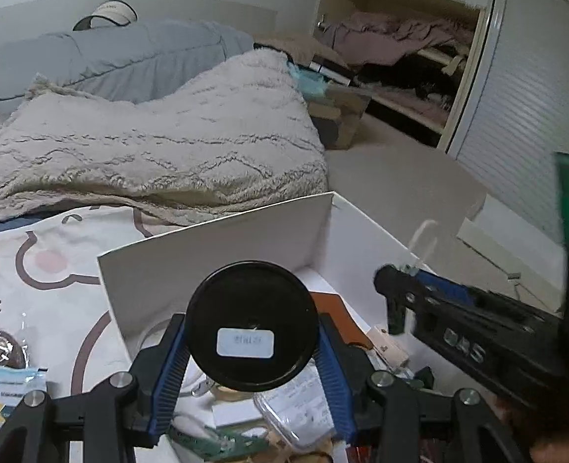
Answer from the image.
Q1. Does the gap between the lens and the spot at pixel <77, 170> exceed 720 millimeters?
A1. no

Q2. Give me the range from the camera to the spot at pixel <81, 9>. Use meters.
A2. 0.645 meters

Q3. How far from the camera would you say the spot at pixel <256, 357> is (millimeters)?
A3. 99 millimeters

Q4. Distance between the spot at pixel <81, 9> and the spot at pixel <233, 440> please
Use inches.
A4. 47.2 inches

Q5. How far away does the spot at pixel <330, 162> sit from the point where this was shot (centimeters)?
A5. 75.2 centimeters

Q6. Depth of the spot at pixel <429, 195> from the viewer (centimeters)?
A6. 74.4 centimeters

